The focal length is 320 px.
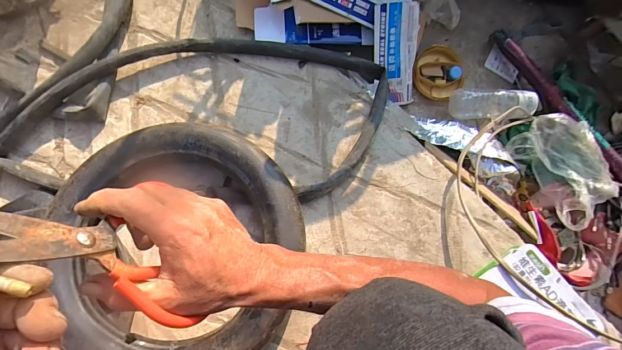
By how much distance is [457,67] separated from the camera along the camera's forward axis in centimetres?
76.9

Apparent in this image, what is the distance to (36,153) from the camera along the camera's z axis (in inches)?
24.78

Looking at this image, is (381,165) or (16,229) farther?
(381,165)

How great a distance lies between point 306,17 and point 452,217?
0.494 metres

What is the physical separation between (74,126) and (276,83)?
41.7 centimetres

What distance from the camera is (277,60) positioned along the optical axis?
2.253 ft

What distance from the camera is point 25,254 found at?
186 mm

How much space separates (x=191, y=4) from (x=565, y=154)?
0.914 meters

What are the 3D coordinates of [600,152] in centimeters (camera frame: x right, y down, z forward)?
(63.1, -4.8, 69.9)

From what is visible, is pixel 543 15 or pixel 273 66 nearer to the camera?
pixel 273 66

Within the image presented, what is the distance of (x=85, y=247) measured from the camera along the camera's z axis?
0.695ft

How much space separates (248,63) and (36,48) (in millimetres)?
466

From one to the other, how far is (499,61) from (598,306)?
0.642 metres

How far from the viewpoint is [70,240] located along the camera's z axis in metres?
0.210

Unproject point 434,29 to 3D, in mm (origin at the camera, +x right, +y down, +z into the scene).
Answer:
(307, -361, 793)

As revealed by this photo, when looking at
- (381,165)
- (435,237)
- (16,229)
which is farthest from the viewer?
(381,165)

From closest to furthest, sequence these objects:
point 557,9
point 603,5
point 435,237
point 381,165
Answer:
point 435,237, point 381,165, point 603,5, point 557,9

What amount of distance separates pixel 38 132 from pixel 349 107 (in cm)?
62.4

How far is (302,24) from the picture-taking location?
0.691 metres

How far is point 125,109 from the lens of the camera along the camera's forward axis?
25.88 inches

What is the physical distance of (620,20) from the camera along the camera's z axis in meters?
0.737

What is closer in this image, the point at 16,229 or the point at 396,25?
the point at 16,229

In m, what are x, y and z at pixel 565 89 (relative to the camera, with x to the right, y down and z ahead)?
(0.602, -0.202, 0.758)
